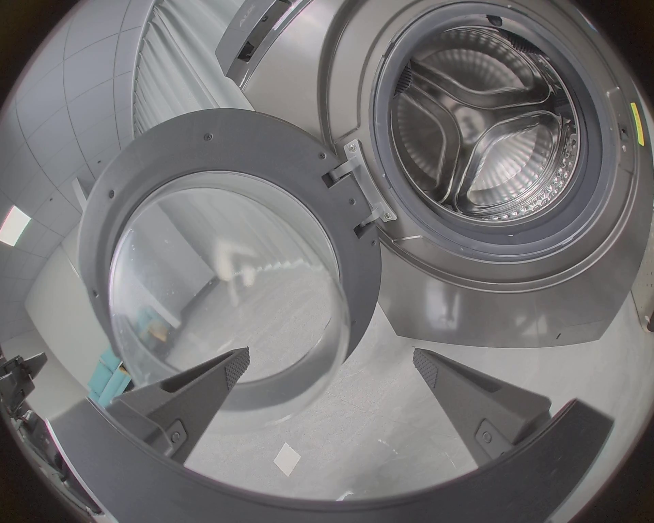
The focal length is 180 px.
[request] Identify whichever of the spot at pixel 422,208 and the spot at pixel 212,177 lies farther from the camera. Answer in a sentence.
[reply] Ranking the spot at pixel 422,208 and the spot at pixel 212,177 by depth, the farther comes out as the spot at pixel 422,208.
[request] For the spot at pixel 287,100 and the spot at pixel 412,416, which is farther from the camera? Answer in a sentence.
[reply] In terms of distance to the camera, between the spot at pixel 287,100 and the spot at pixel 412,416 the larger belongs to the spot at pixel 412,416.
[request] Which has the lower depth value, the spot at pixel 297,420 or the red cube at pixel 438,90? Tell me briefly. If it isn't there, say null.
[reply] null
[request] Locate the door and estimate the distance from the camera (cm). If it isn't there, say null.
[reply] 224,144, 15.6 cm
